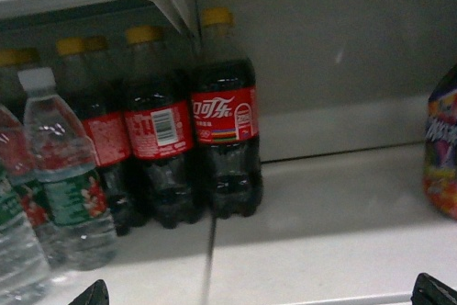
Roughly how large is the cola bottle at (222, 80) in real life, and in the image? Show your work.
Real size: about 24.8 cm
Edge pixels: (217, 7), (232, 213)
Size in the image = sqrt((232 - 217)^2 + (213 - 7)^2) = 207 px
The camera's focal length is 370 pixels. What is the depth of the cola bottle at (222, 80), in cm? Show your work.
Distance = focal length * real size / size in the image = 370 * 24.8 / 207 = 44.3 cm
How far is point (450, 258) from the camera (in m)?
0.336
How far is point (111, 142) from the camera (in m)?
0.436
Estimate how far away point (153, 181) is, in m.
0.458
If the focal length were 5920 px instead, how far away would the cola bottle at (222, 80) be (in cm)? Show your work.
Distance = focal length * real size / size in the image = 5920 * 24.8 / 207 = 709.3 cm
